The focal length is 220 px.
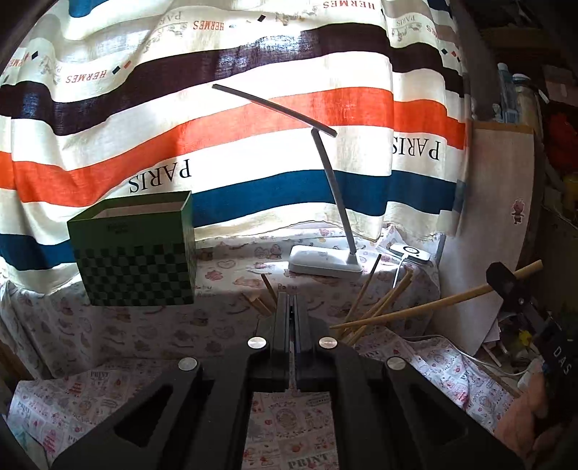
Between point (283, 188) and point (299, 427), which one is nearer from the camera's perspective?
point (299, 427)

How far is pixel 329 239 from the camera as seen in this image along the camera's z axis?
47.8 centimetres

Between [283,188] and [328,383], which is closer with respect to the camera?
[328,383]

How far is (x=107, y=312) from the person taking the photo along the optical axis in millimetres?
256

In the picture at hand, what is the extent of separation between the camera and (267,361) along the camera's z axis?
0.072 meters

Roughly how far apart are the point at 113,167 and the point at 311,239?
398mm

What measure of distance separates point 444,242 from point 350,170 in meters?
0.312

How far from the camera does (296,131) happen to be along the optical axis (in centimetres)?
35.2

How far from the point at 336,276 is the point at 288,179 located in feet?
0.635

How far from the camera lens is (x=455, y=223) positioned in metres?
0.381

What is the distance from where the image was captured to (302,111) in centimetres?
33.3

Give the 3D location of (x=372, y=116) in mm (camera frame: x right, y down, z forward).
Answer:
(127, -187, 278)

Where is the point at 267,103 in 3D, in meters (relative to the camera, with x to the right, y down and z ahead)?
(-0.032, -0.220, 0.305)

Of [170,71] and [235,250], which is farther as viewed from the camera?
[235,250]

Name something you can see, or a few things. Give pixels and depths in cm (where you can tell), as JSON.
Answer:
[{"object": "white desk lamp", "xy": [325, 260], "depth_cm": 38.3}, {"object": "cartoon-print cloth", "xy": [119, 336], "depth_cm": 27.5}, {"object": "green chequered box", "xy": [134, 253], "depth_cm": 22.6}, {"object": "striped curtain", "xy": [253, 152], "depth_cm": 36.3}, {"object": "small white charger puck", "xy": [410, 252], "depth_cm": 44.7}, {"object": "single chopstick", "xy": [417, 310]}]

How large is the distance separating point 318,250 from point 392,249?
18.9 centimetres

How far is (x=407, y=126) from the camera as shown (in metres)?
0.336

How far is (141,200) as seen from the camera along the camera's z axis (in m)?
0.319
